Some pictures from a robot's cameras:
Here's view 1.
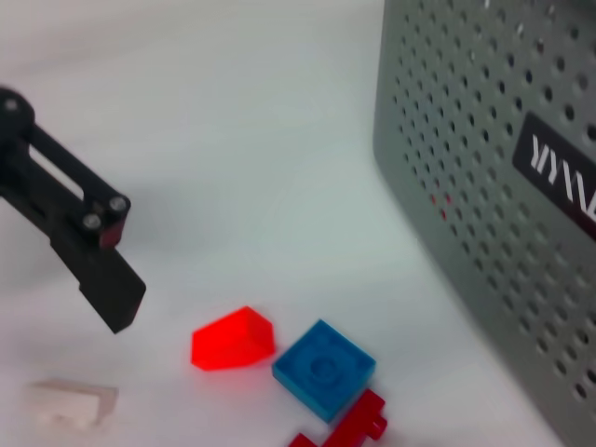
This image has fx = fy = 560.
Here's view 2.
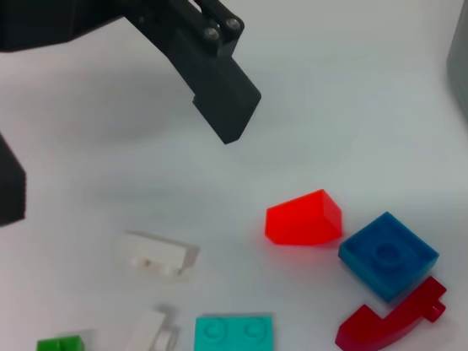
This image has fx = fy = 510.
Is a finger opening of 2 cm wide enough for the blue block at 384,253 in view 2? No
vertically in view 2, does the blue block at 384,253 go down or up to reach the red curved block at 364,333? Down
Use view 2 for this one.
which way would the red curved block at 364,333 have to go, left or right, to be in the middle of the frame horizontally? Left
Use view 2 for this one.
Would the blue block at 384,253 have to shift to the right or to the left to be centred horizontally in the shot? Left
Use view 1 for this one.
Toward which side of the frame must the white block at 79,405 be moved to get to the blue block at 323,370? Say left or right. Right
